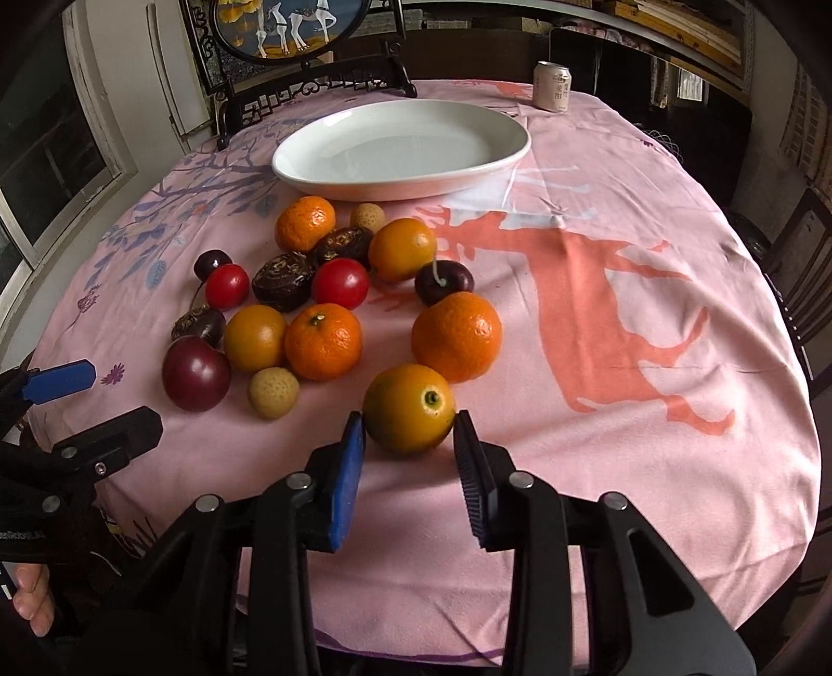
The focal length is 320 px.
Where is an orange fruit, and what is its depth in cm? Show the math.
Location: (457, 334)
Opposite edges: (421, 312), (496, 357)
Apparent size = sqrt((496 - 421)^2 + (357 - 312)^2) = 87 px
Physical size: about 3.7 cm
Distance from the camera = focal length * physical size / apparent size = 320 * 3.7 / 87 = 13.6 cm
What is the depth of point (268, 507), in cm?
6.4
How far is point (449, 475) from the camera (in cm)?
12.0
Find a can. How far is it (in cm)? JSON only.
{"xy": [556, 85], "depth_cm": 35.7}
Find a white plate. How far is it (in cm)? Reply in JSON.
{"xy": [408, 148], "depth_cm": 29.4}
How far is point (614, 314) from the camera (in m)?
0.16
